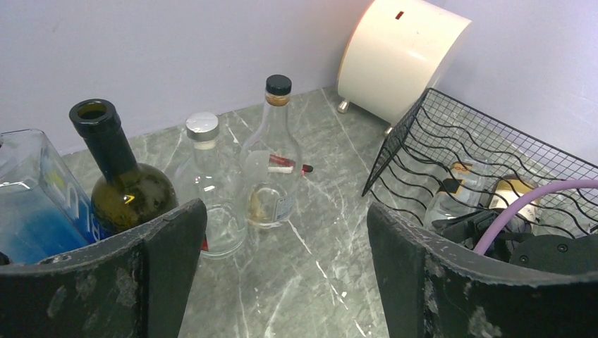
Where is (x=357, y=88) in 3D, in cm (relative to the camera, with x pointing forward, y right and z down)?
(62.7, 12.3, -17.0)

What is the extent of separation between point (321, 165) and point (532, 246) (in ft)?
1.299

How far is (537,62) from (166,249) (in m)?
0.873

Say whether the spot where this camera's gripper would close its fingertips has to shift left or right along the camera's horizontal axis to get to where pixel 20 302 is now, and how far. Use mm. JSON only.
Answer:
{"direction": "left", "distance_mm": 41}

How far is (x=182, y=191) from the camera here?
1.167 feet

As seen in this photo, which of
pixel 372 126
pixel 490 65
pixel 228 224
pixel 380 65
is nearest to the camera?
pixel 228 224

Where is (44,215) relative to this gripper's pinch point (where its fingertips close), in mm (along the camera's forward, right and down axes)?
(60, -170, 13)

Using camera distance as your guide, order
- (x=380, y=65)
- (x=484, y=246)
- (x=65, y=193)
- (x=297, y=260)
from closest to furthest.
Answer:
1. (x=65, y=193)
2. (x=484, y=246)
3. (x=297, y=260)
4. (x=380, y=65)

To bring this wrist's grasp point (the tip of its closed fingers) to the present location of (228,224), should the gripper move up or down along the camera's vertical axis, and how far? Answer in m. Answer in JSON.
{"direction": "down", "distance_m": 0.052}

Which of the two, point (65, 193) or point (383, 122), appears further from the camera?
point (383, 122)

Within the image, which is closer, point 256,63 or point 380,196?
point 380,196

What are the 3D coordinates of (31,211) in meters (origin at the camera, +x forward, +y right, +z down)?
(0.201, -0.179, 0.027)

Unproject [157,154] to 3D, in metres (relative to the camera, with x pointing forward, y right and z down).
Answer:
(0.573, -0.266, -0.031)

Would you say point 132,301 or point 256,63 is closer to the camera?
point 132,301

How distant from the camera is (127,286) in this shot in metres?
0.080

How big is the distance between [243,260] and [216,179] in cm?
15.9

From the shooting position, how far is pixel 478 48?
0.783 meters

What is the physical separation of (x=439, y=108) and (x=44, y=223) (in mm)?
829

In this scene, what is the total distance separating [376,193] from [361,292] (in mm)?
198

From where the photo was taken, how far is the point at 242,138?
2.068ft

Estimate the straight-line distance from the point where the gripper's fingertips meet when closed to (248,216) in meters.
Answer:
0.334

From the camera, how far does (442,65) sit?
1.892 ft

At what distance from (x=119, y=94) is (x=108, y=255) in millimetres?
546

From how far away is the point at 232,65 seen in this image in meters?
0.608

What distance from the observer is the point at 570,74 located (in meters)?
0.644

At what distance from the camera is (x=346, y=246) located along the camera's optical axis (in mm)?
499

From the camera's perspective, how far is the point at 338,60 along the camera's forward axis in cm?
75.2
